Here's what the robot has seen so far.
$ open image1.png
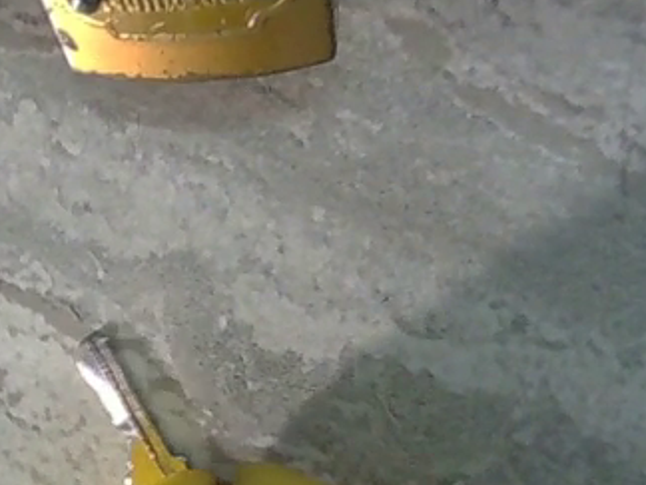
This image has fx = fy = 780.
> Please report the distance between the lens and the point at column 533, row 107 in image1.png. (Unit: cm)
8.8
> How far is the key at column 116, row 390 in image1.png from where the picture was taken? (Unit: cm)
9.6
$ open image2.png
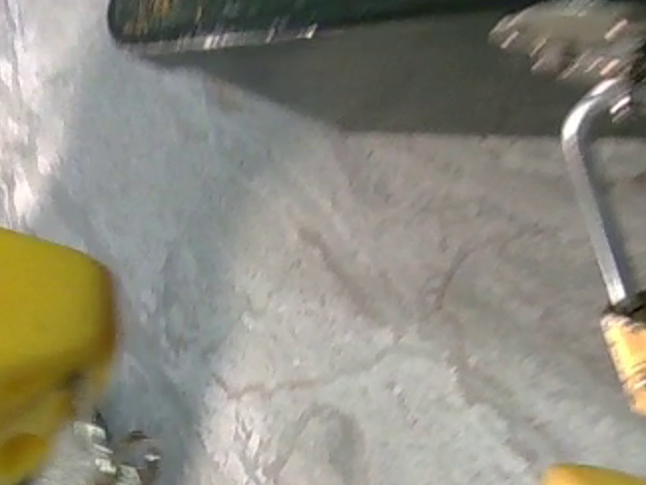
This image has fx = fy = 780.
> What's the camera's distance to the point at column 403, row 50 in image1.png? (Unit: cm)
8.8
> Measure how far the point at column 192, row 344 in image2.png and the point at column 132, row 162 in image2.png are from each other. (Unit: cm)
9.2
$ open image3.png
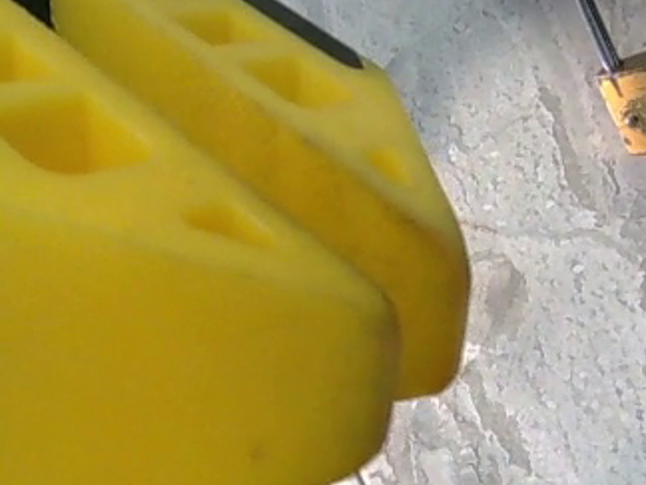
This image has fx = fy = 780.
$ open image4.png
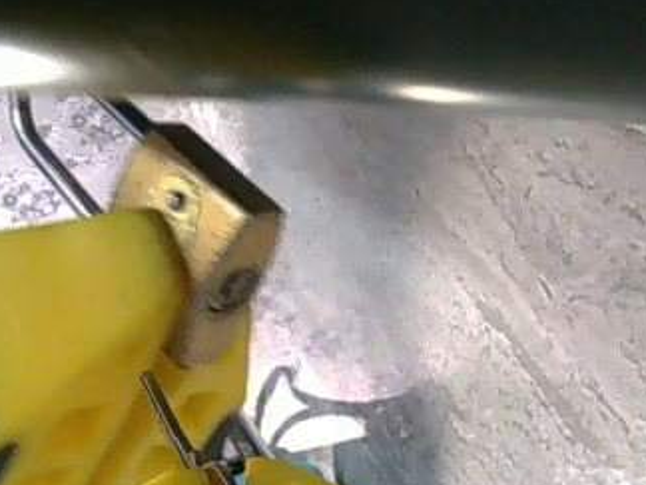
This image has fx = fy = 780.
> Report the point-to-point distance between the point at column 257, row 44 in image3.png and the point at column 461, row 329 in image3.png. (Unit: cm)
3.9
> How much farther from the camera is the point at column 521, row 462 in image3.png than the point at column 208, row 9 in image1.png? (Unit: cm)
16.4
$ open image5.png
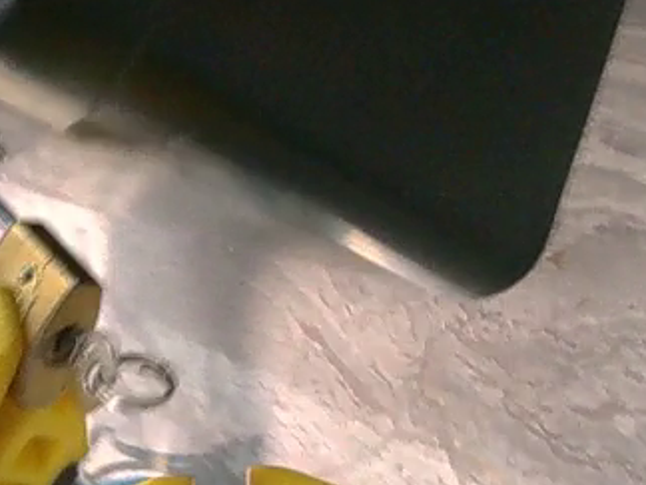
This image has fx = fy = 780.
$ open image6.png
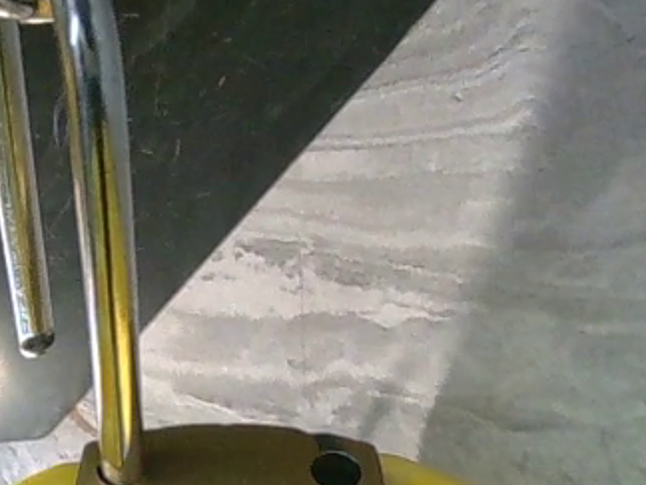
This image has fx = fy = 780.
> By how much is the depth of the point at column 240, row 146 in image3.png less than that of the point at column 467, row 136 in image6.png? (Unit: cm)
2.1
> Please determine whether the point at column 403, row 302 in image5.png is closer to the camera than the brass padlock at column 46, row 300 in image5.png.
No
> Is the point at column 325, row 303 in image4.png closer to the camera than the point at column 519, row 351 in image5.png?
No
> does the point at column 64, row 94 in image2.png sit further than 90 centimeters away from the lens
No
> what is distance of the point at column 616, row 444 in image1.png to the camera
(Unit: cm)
9.4
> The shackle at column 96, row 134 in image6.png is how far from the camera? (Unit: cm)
5.6
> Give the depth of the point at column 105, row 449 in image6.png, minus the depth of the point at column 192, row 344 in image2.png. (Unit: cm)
-20.8
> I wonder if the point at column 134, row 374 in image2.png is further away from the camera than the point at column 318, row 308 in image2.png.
Yes
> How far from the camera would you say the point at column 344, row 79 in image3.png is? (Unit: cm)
8.6
